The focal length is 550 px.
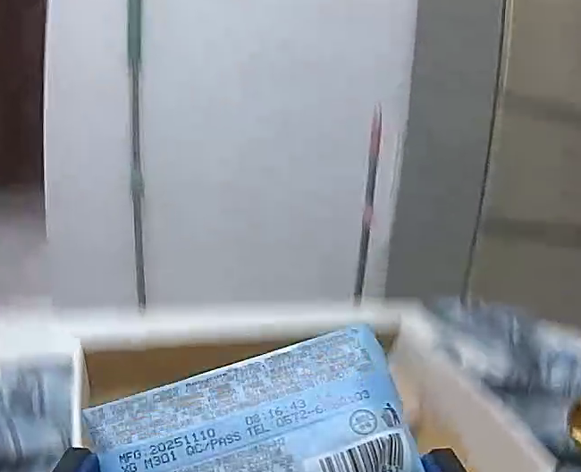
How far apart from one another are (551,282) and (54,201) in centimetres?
122.7

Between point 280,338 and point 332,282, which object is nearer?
point 280,338

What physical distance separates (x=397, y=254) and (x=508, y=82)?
64.7 cm

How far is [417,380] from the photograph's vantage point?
0.38 metres

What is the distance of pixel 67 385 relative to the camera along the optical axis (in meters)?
0.35

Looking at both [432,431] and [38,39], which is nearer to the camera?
[432,431]

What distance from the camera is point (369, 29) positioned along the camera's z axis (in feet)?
4.54

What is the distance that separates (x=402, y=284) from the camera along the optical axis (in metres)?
1.46

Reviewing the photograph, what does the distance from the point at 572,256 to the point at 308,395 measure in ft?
3.81

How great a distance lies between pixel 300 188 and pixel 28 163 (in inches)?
115.54

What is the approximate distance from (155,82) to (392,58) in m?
0.62

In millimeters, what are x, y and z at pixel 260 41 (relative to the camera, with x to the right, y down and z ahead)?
(-71, -499, 1344)

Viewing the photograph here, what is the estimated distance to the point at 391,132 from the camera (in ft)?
4.84

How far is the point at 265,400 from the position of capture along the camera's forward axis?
0.12 m

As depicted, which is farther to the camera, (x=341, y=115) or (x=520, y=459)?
(x=341, y=115)

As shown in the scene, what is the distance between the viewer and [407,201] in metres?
1.45

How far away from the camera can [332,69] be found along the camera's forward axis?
1.40 metres

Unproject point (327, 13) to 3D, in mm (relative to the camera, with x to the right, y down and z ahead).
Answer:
(101, -582, 1352)

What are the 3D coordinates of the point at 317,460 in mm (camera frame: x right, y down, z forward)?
(6, 49, 113)

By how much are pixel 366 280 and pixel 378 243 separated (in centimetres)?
11.5

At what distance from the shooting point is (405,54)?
1.42 m

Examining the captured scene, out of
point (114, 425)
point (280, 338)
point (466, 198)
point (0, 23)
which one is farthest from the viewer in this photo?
point (0, 23)

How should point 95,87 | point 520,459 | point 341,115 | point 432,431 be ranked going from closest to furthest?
point 520,459
point 432,431
point 95,87
point 341,115
